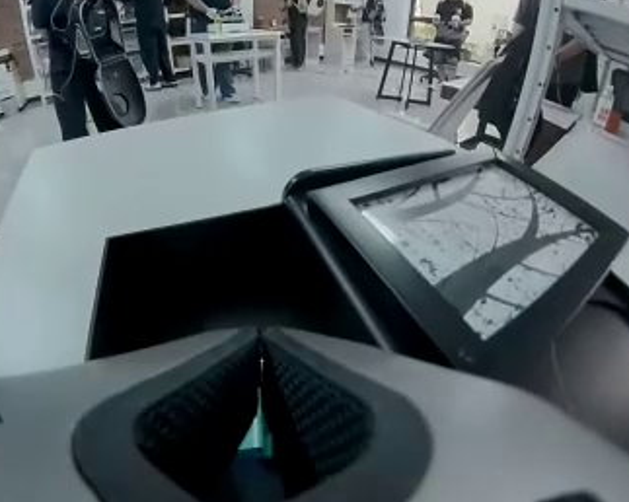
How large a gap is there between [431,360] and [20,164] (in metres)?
2.922

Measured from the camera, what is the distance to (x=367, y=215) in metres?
0.139

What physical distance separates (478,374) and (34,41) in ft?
16.723

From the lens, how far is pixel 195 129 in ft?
1.339

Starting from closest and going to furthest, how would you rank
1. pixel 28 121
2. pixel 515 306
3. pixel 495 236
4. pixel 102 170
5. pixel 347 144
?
pixel 515 306 < pixel 495 236 < pixel 102 170 < pixel 347 144 < pixel 28 121

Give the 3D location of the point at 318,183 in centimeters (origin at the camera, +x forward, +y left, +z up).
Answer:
(17.0, -0.3, 3.9)

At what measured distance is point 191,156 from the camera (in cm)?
34.1

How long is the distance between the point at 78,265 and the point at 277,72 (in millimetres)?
2853

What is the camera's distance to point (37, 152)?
1.034ft

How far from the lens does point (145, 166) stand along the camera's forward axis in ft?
1.025

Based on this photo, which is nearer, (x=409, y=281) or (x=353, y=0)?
(x=409, y=281)

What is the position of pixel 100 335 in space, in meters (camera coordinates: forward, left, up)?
(0.108, 0.090, -0.041)

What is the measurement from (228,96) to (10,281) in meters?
3.283

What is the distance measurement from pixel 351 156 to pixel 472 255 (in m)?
0.278

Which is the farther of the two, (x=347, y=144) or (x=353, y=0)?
(x=353, y=0)

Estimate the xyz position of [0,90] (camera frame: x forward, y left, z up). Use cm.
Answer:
(224.1, 433.2, 202.7)

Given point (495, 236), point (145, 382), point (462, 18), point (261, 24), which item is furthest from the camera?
point (261, 24)

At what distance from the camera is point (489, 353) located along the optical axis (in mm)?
90

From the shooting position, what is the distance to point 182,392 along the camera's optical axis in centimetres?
7.1

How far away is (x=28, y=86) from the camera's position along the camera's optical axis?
2.558m

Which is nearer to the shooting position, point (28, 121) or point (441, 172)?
point (441, 172)

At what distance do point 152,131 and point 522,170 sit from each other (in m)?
0.478

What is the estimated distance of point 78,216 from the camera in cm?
23.1
